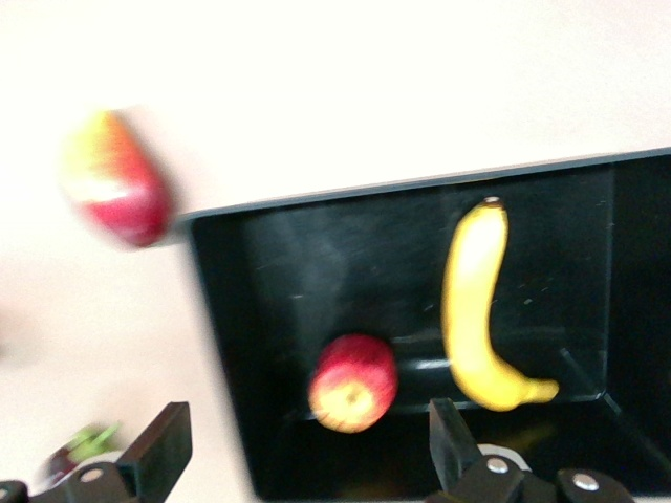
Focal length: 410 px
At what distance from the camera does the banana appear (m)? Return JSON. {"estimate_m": 0.346}
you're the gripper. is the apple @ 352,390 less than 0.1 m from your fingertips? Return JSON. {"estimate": false}
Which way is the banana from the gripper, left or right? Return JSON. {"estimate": "right"}
